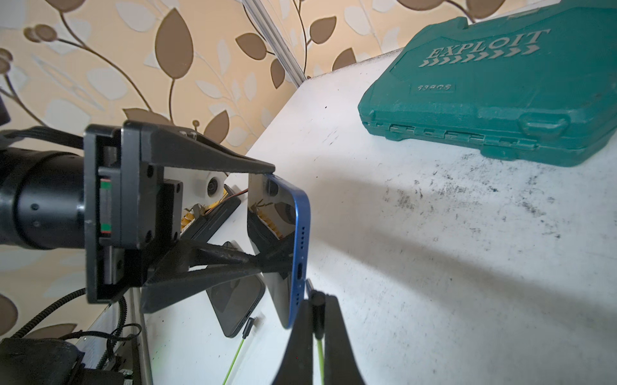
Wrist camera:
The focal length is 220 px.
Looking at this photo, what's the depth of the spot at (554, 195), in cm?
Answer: 17.5 centimeters.
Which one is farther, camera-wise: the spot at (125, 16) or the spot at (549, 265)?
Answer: The spot at (125, 16).
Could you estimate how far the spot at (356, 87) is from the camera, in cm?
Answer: 48.4 centimeters.
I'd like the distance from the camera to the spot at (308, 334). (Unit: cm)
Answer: 7.3 centimeters.
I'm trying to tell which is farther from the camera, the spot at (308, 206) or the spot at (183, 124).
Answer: The spot at (183, 124).
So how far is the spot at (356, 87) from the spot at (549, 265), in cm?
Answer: 42.9 centimeters.
